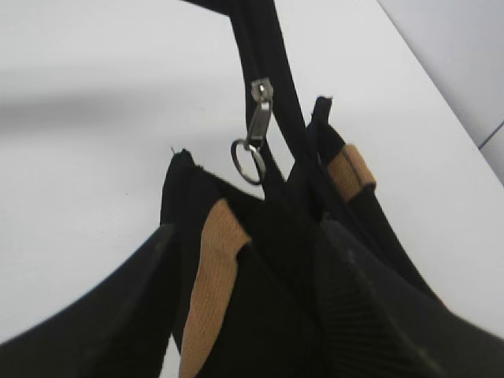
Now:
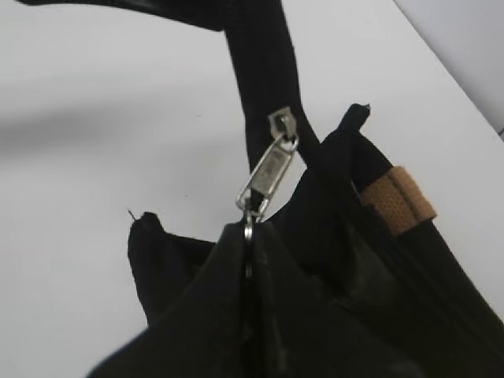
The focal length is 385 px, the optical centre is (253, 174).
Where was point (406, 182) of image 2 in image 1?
[355, 156]
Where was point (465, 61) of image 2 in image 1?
[444, 79]
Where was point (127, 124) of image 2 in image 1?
[136, 113]
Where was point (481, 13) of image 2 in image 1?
[460, 37]
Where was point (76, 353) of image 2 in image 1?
hidden
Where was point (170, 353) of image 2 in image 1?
on the gripper
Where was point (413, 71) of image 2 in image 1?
[396, 84]
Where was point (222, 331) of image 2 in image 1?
on the gripper
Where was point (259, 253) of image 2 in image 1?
on the gripper
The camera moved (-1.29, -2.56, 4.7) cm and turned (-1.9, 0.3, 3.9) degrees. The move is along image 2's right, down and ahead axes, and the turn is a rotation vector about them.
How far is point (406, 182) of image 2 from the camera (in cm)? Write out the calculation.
In image 1: (355, 156)
Lens distortion: small
Corrected for the turn = (355, 156) rotated by (1.9, -0.3, -3.9) degrees = (351, 136)
Shift in x = 351 − 406 = -55 px
Pixels from centre = 351 − 253 = 98 px
Depth = (focal length × move right − pixels from centre × move ahead) ÷ shift = (385 × (-1.29) − 98 × 4.7) ÷ (-55) = (-496.65 − 460.6) ÷ (-55) = -957.25 ÷ (-55) = 17.4 cm
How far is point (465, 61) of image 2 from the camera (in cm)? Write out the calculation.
In image 1: (444, 79)
Lens distortion: small
Corrected for the turn = (444, 79) rotated by (1.9, -0.3, -3.9) degrees = (436, 53)
Shift in x = 436 − 465 = -29 px
Pixels from centre = 436 − 253 = 183 px
Depth = (focal length × move right − pixels from centre × move ahead) ÷ shift = (385 × (-1.29) − 183 × 4.7) ÷ (-29) = (-496.65 − 860.1) ÷ (-29) = -1356.75 ÷ (-29) = 46.8 cm
